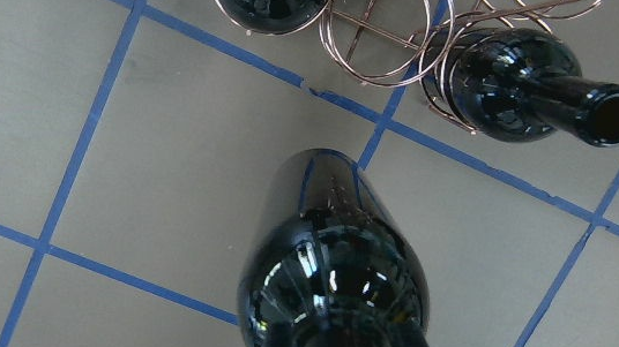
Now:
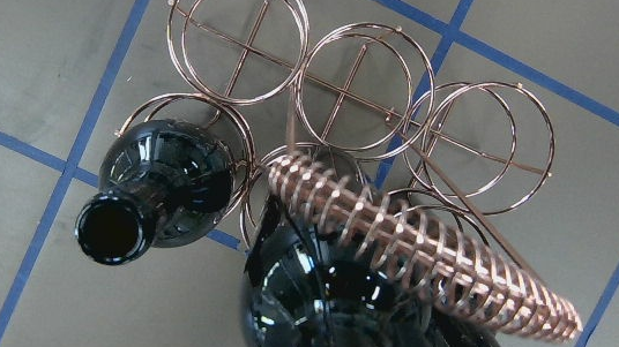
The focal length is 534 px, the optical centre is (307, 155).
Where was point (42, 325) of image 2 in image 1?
[114, 164]
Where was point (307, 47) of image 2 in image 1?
out of view
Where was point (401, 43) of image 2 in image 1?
out of view
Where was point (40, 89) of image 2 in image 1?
out of view
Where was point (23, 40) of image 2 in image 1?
out of view
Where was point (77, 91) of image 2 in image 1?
out of view
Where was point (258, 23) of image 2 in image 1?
out of view
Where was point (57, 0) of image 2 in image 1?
out of view
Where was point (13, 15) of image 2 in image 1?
out of view
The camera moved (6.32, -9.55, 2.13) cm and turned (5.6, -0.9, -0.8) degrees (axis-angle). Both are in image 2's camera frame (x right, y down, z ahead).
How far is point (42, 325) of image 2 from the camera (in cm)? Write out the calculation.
In image 1: (114, 164)
Lens distortion: small
Corrected for the turn = (114, 164) rotated by (-5.6, 0.9, 0.8) degrees = (122, 214)
Disparity in y = 214 - 325 = -111 px
Pixels from centre = 214 - 155 = 59 px
Depth = (focal length * move down - pixels from centre * move ahead) / disparity = (534 * (-9.55) - 59 * 2.13) / (-111) = (-5099.7 - 125.67) / (-111) = -5225.37 / (-111) = 47.1 cm
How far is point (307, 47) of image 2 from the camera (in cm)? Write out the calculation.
In image 1: out of view, so can't triangulate
Depth: about 43.2 cm
